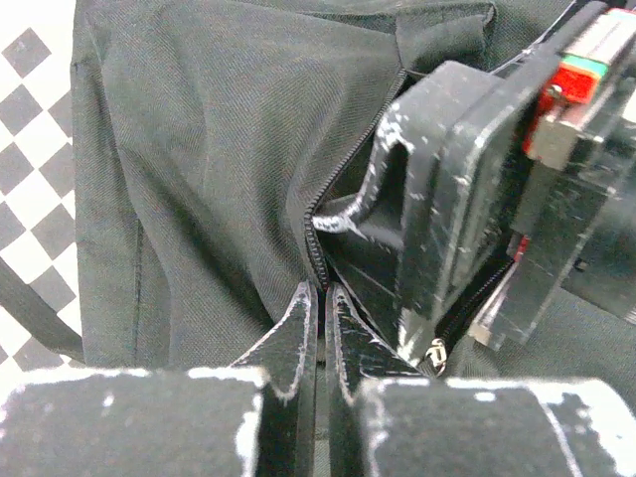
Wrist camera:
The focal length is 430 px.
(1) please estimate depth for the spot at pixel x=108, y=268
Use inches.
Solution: 9 inches
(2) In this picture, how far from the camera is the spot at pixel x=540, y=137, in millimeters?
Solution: 77 millimeters
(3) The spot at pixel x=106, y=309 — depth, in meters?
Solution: 0.23 meters
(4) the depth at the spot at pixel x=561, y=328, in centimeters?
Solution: 21 centimeters
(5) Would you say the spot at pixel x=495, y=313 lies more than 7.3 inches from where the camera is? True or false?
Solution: false
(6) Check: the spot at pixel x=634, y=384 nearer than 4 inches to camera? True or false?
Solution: false
